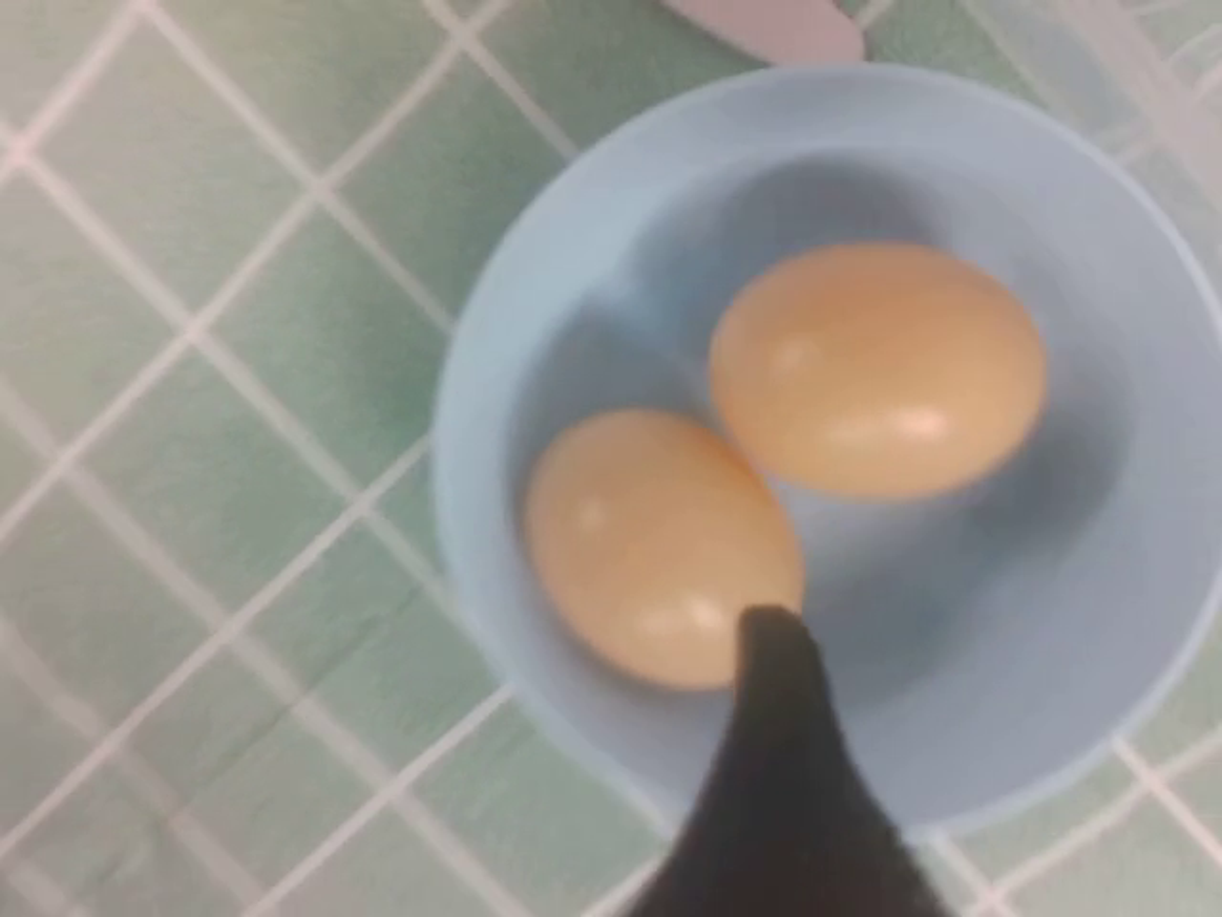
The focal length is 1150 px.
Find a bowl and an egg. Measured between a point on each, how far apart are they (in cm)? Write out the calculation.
Bowl: at (1070, 652), depth ≈ 20.4 cm
Egg: at (659, 545), depth ≈ 19.2 cm
Gap in the image plane ≈ 7.5 cm
Depth gap = 20.4 - 19.2 = 1.2 cm
Straight-line distance = √(gap in the image plane² + depth gap²) = √(7.5² + 1.2²) = 7.6 cm
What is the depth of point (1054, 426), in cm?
21.5
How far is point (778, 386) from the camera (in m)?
0.19
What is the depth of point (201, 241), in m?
0.24
